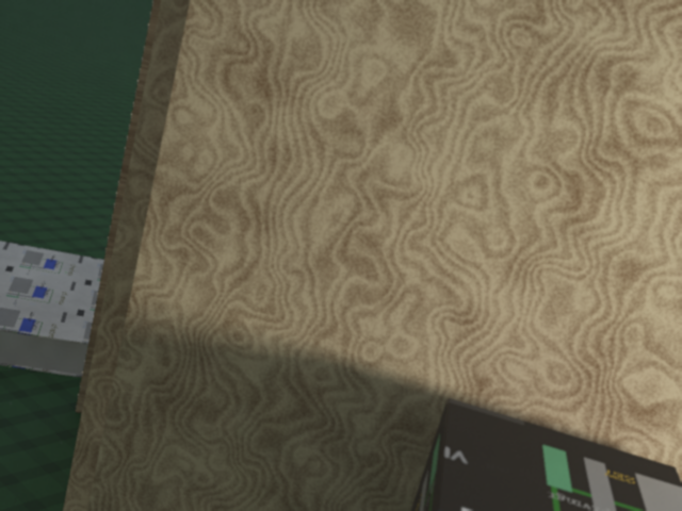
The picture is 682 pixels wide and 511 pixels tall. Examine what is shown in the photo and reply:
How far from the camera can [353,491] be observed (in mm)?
331

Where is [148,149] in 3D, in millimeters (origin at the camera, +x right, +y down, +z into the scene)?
(-69, -38, 331)

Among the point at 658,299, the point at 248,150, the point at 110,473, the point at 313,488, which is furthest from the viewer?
the point at 110,473

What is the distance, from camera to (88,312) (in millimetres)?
667

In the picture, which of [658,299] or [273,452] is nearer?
[658,299]

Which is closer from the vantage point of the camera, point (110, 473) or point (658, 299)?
point (658, 299)

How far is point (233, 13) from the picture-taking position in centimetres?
30.1

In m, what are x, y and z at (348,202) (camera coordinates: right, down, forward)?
(0.003, -0.017, 0.306)

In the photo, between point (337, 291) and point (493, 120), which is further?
point (337, 291)

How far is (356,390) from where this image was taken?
0.32 m

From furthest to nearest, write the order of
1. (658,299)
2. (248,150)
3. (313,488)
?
(313,488)
(248,150)
(658,299)

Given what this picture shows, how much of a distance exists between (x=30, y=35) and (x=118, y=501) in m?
1.73

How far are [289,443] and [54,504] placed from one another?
0.720 ft

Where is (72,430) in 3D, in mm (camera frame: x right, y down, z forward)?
(-164, 107, 565)

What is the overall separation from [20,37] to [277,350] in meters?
1.71

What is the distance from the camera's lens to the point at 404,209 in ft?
0.99

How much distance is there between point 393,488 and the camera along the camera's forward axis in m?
0.33

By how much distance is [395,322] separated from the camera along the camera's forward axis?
1.022 feet

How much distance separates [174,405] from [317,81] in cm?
13.1

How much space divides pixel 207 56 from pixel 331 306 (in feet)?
0.31

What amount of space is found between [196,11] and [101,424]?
165 mm

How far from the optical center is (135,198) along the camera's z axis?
33.7 cm

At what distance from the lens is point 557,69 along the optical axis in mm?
279
